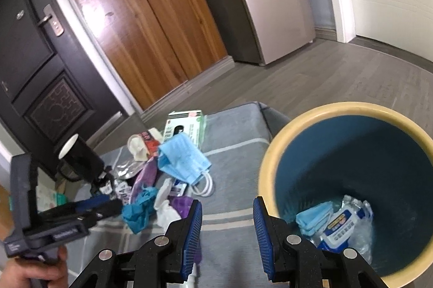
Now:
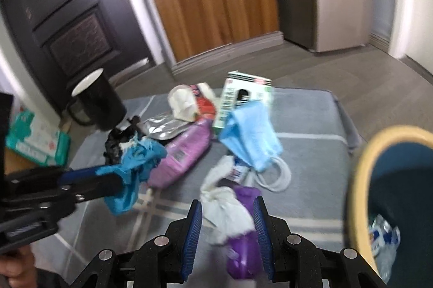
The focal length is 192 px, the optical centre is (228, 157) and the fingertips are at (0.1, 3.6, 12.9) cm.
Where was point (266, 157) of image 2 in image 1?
[198, 173]
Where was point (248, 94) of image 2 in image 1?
[182, 128]
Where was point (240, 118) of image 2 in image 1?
[165, 150]
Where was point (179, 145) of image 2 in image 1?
[140, 180]
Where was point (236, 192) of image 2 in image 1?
[172, 202]
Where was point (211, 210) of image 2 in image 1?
[160, 219]
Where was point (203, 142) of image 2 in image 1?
[155, 173]
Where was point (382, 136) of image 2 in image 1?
[291, 125]
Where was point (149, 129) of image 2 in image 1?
[118, 173]
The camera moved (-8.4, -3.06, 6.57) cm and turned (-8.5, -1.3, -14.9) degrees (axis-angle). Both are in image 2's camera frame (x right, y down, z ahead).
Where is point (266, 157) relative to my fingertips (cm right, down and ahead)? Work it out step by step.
Match in image 1: (198, 173)
Lens distortion: small
Corrected for the turn = (198, 173) rotated by (8.5, 1.3, 14.9) degrees = (203, 137)
Parallax in x = 203 - 266 = -63 px
Pixels from centre = 203 - 228 = -25 px
Depth = (focal length * move right - pixels from centre * move ahead) / parallax = (192 * (-8.4) - (-25) * 6.57) / (-63) = (-1612.8 - (-164.25)) / (-63) = -1448.55 / (-63) = 23.0 cm
Right of the camera = (x - centre x) * depth / focal length = (266 - 228) * 23.0 / 192 = 4.6 cm
Down from the camera = (y - centre y) * depth / focal length = (157 - 157) * 23.0 / 192 = 0.0 cm
Offset = (right, down, depth) - fingertips = (4.6, 0.0, 23.0) - (0.1, 3.6, 12.9) = (4.5, -3.6, 10.1) cm
If I closed now, would that point be between the fingertips? no
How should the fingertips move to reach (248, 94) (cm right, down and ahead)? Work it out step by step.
Match in image 1: (182, 128)
Lens distortion: small
Corrected for the turn = (182, 128) rotated by (8.5, 1.3, 14.9) degrees = (198, 88)
Parallax in x = 198 - 248 = -50 px
Pixels from centre = 198 - 228 = -30 px
Depth = (focal length * move right - pixels from centre * move ahead) / parallax = (192 * (-8.4) - (-30) * 6.57) / (-50) = (-1612.8 - (-197.1)) / (-50) = -1415.7 / (-50) = 28.3 cm
Right of the camera: about 3.0 cm
Down from the camera: about -9.7 cm
Offset = (right, down, depth) - fingertips = (3.0, -9.7, 28.3) - (0.1, 3.6, 12.9) = (2.9, -13.3, 15.4) cm
If I closed now, would that point be between the fingertips? no
